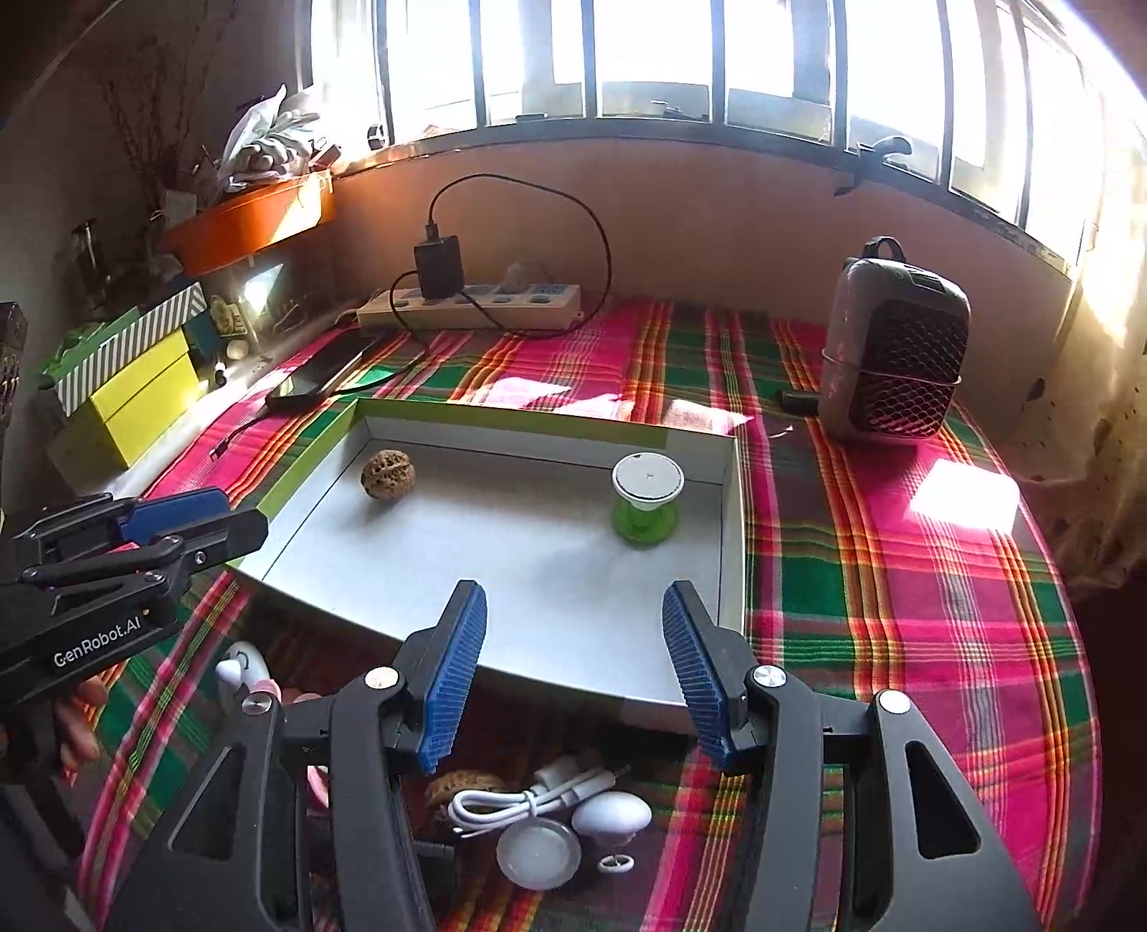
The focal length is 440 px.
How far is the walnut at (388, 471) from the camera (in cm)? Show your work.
True span ≈ 2.8 cm
Opposite edges: (388, 450), (388, 500)
Span in pixels = 500 - 450 = 50 px
Depth = focal length × true span / span in pixels = 440 × 2.8 / 50 = 24.6 cm
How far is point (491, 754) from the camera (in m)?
0.14
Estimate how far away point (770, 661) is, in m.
0.17
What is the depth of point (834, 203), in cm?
34.5
